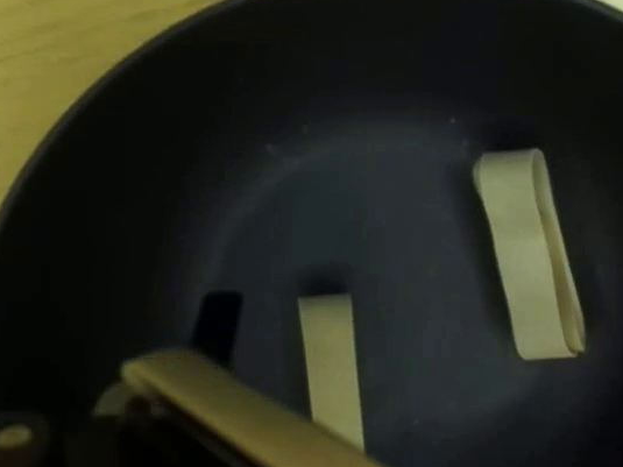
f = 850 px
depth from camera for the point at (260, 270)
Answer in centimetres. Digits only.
22.4
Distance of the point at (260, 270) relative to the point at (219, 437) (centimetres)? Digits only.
12.2
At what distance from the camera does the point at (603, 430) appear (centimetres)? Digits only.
21.4
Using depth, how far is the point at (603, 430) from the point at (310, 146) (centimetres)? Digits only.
10.2
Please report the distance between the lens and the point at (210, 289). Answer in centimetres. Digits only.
22.3
